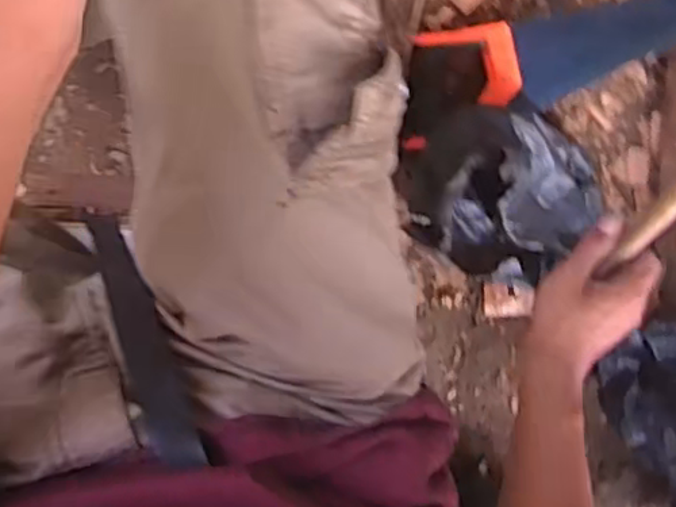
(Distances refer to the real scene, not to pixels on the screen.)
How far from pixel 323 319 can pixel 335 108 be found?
4.42 inches

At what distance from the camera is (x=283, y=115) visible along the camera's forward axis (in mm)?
384

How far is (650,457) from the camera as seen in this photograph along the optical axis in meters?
0.839

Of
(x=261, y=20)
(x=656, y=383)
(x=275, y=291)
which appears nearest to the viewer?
(x=261, y=20)

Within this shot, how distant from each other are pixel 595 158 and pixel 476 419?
1.023 ft

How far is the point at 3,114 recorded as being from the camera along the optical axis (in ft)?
0.923

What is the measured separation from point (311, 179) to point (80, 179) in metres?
0.376

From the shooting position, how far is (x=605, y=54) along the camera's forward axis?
0.783 metres

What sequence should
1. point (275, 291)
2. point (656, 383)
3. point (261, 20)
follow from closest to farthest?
point (261, 20), point (275, 291), point (656, 383)

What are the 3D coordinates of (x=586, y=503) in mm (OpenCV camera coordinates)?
(167, 164, 566)

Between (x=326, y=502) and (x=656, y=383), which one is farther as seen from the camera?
(x=656, y=383)

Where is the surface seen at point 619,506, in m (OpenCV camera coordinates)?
(0.309, 0.270, 0.925)

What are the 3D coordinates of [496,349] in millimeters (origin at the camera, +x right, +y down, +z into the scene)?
(173, 100, 893)

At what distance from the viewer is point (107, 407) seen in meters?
0.414

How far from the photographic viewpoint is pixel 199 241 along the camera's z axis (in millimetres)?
430

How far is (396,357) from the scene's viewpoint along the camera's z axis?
1.565 ft

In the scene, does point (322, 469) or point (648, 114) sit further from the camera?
point (648, 114)

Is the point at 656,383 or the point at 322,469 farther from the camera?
the point at 656,383

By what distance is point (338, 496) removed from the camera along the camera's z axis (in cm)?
43.0

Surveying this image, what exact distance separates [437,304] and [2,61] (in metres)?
0.662

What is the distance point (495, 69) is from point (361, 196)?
44.9 cm

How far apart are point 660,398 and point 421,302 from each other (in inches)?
9.92

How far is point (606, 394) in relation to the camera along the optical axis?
2.820ft
